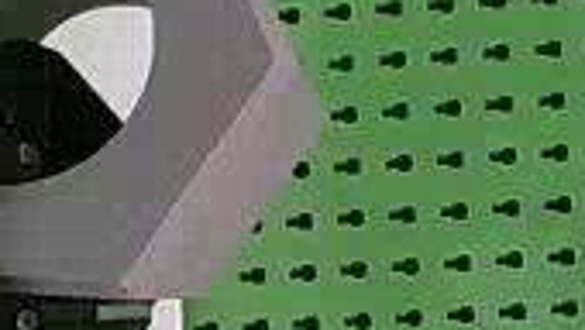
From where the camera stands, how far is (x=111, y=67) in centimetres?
68.4

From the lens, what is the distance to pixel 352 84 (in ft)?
2.375

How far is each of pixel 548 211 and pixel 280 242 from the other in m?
0.257

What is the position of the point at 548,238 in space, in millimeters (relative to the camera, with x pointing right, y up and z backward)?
(239, -68, -665)

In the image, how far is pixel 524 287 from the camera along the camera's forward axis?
666 millimetres

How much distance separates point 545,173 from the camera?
0.672 metres

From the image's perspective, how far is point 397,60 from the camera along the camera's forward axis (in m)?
0.733

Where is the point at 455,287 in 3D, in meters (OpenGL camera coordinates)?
(0.153, -0.115, -0.682)

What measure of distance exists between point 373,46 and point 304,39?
66 mm

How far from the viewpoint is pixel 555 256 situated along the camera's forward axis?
67.7 centimetres

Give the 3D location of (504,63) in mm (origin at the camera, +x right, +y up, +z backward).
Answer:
(200, 97, -691)

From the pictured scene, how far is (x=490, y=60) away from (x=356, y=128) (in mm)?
143

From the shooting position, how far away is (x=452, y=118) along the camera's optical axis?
0.697 metres

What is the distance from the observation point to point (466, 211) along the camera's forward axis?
68.9 cm

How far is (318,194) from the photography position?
722 mm
